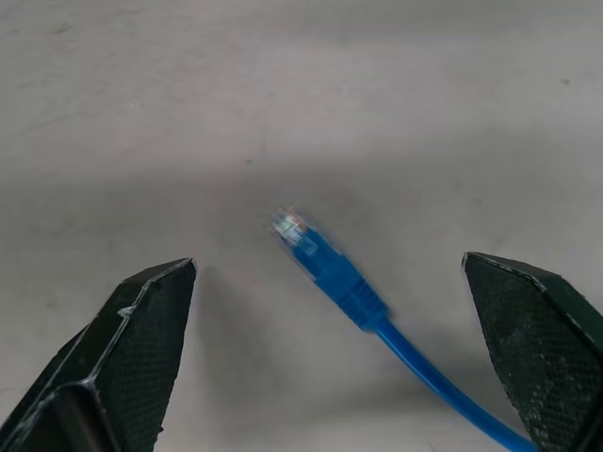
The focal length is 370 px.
Question: Give me the range from the camera to the surface at x=113, y=423. [mm]
Answer: around 60 mm

Question: Give me the range from the camera to the surface at x=57, y=143. [mm]
Answer: around 112 mm

Question: Give me the range from the camera to the surface at x=55, y=21. [mm]
Answer: around 119 mm

Question: Give me the range from the camera to the surface at x=577, y=321. [mm]
Answer: around 62 mm

Question: Give me the range from the camera to the surface at x=415, y=383. [mm]
Answer: around 100 mm

Question: Give me the range from the camera to the surface at x=368, y=416. [mm]
Answer: around 100 mm

Question: Checking: how far is the surface at x=124, y=37 from my camera right now? [mm]
Answer: around 118 mm

